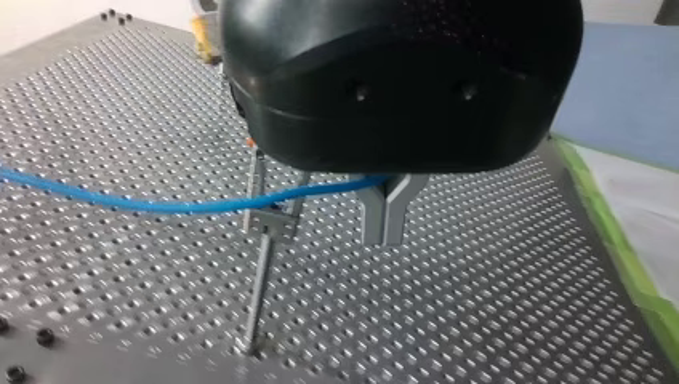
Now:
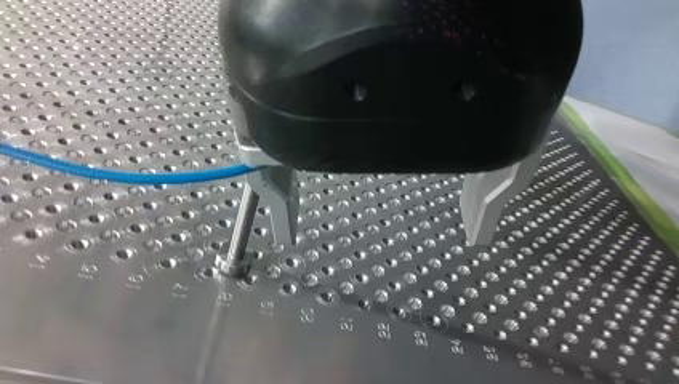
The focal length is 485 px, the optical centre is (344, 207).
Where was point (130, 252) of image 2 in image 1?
[181, 336]
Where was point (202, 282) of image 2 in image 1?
[227, 358]
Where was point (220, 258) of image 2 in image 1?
[238, 339]
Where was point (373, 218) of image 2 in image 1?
[365, 299]
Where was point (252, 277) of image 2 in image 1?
[262, 355]
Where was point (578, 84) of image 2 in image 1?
[611, 130]
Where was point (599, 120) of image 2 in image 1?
[619, 176]
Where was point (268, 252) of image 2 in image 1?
[277, 332]
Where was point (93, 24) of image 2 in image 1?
[165, 132]
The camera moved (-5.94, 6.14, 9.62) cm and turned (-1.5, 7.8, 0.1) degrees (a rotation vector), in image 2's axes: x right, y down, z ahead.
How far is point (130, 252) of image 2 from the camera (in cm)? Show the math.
In image 1: (181, 336)
Lens distortion: small
Corrected for the turn = (181, 336) rotated by (1.5, -7.8, -0.1) degrees = (105, 330)
Parallax in y = 330 - 252 = 78 px
Pixels from centre = 330 - 207 = 123 px
Depth = (focal length * move down - pixels from centre * move ahead) / parallax = (485 * 6.14 - 123 * 9.62) / 78 = (2977.9 - 1183.26) / 78 = 1794.64 / 78 = 23.0 cm
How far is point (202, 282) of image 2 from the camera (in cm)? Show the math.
In image 1: (227, 358)
Lens distortion: small
Corrected for the turn = (227, 358) rotated by (1.5, -7.8, -0.1) degrees = (156, 351)
Parallax in y = 351 - 282 = 69 px
Pixels from centre = 351 - 207 = 144 px
Depth = (focal length * move down - pixels from centre * move ahead) / parallax = (485 * 6.14 - 144 * 9.62) / 69 = (2977.9 - 1385.28) / 69 = 1592.62 / 69 = 23.1 cm
